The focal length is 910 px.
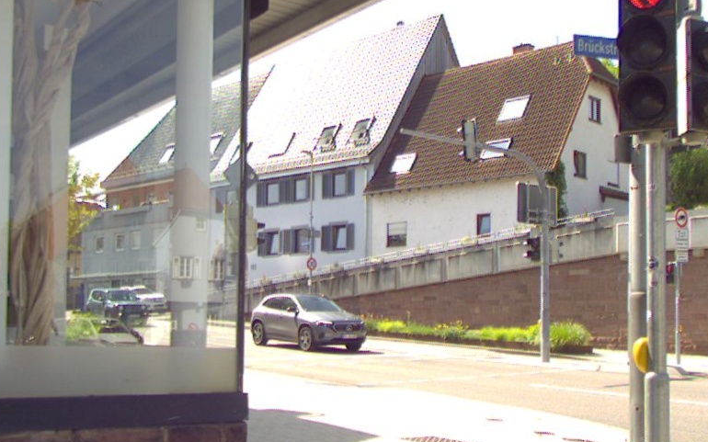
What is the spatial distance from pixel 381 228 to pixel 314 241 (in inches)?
196

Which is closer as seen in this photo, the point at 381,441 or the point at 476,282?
the point at 381,441

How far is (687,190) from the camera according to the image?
38556mm

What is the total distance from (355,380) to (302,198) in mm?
34160

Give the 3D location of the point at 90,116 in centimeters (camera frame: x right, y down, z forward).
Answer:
(-230, -88, 784)

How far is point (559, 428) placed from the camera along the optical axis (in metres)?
10.4

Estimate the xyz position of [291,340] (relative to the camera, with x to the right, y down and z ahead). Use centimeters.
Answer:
(-182, 333, 2626)

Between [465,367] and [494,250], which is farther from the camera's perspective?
[494,250]

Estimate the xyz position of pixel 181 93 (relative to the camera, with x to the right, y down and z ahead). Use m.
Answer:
(-0.74, -0.53, 3.89)

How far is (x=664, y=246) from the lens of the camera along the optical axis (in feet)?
104

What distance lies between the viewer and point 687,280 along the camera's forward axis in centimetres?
3179

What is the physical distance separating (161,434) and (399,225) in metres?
37.8

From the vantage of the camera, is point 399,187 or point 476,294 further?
point 399,187

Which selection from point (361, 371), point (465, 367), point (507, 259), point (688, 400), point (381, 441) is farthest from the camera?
point (507, 259)

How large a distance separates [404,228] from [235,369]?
2779 cm

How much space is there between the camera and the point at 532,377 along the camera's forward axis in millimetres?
19156

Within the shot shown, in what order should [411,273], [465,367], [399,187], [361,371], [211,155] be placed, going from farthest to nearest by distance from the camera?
[211,155] → [399,187] → [411,273] → [465,367] → [361,371]

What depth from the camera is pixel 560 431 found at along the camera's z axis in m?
10.2

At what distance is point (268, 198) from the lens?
173 ft

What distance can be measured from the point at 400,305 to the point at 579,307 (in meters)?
8.69

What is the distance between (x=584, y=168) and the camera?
45.0 metres

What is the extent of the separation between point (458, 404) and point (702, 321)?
2121cm

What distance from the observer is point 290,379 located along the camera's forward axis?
17.0m
